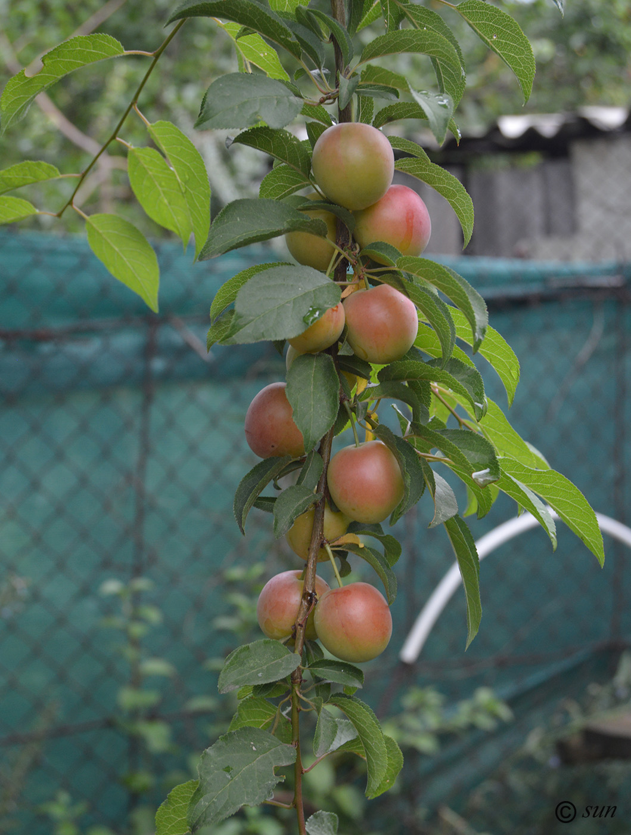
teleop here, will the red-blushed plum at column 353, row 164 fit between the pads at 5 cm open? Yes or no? Yes.
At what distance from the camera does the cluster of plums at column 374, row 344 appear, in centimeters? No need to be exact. Close to 51 cm.
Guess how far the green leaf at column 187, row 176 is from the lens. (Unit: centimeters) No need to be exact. The green leaf at column 187, row 176 sits about 62 cm away.
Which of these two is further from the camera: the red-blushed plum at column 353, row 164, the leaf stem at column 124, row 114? The leaf stem is the farther one.
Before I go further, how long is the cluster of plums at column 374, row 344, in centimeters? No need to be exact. 24 cm end to end.
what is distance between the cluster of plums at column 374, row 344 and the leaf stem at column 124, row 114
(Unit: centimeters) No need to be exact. The distance is about 19 cm.
